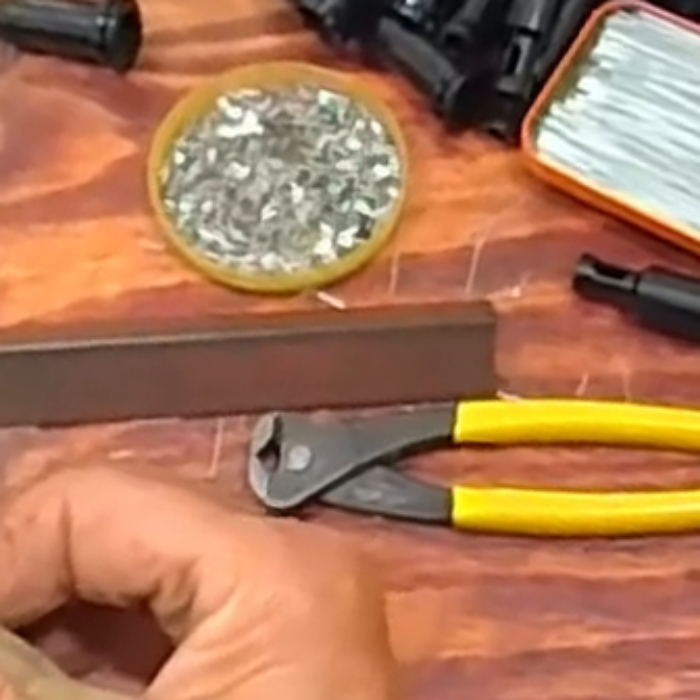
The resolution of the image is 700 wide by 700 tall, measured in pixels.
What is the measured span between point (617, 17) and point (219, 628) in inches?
12.86

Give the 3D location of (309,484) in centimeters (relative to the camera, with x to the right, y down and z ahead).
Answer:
(-1.2, 4.0, 44.1)

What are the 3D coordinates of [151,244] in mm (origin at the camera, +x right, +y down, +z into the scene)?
(-66, -35, 495)

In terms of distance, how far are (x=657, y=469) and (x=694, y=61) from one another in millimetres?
145

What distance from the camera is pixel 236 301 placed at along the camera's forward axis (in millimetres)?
483

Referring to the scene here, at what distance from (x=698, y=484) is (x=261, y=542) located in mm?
230

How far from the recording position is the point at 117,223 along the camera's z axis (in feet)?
1.644

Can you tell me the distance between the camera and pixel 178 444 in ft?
1.507

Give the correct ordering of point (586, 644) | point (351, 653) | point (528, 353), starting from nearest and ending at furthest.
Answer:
point (351, 653), point (586, 644), point (528, 353)

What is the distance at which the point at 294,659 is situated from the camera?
0.793ft

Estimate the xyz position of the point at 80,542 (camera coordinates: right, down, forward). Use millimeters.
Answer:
(-46, 33, 255)

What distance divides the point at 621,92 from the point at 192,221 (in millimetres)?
151

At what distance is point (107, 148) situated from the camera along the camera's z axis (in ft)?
1.688

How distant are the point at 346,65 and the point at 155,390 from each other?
0.470ft

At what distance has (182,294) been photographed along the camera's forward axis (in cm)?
48.6

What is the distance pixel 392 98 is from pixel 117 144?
3.78 inches

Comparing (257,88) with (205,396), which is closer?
(205,396)

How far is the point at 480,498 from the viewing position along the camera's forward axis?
0.434 meters

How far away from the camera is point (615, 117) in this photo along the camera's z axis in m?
0.489

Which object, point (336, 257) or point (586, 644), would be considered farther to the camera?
point (336, 257)

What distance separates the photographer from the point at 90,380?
45.8cm

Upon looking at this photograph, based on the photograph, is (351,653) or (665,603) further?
(665,603)

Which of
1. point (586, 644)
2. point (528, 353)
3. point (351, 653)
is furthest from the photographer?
point (528, 353)
